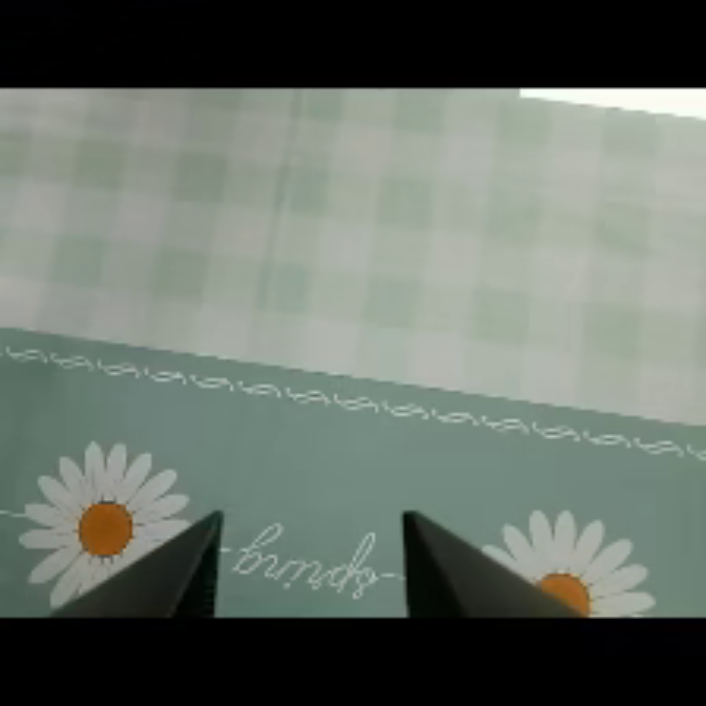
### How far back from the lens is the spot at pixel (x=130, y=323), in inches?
21.4

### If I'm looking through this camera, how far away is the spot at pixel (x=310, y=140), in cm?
56.8

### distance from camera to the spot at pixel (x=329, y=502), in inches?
19.8

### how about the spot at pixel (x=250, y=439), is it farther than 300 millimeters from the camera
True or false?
True.

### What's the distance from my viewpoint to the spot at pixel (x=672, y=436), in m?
0.494

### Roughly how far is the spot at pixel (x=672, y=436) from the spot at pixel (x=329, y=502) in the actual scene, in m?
0.239

